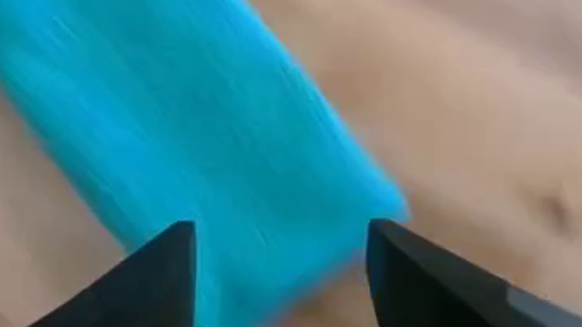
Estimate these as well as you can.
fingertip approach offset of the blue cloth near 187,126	8 cm
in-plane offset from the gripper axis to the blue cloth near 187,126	Left 3 cm, up 0 cm
